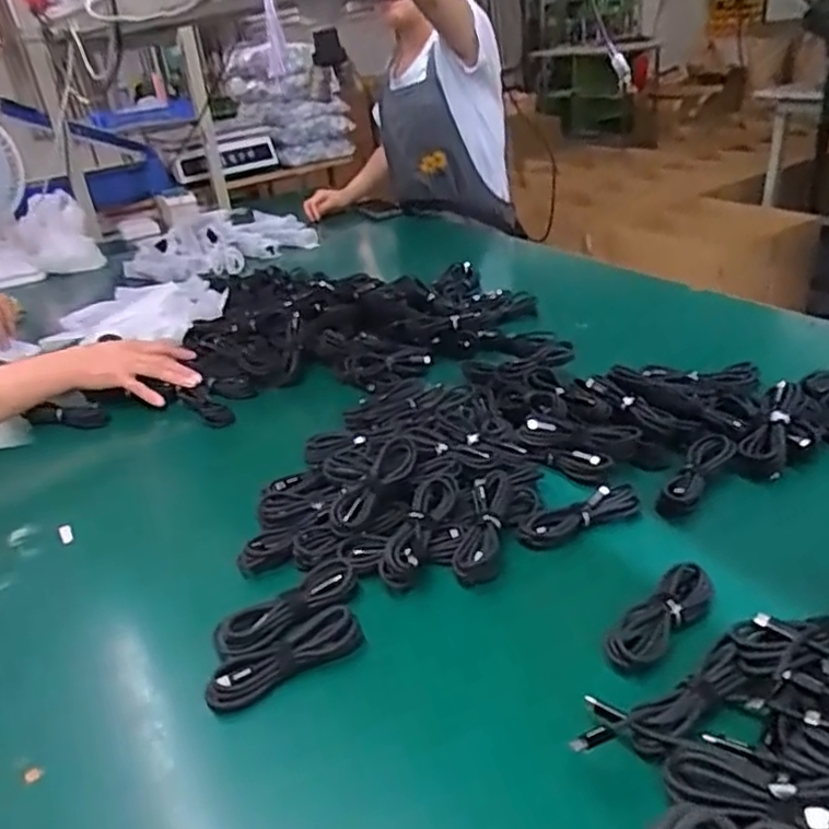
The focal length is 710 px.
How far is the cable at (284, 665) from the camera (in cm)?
50.1
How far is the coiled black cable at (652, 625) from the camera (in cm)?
49.5
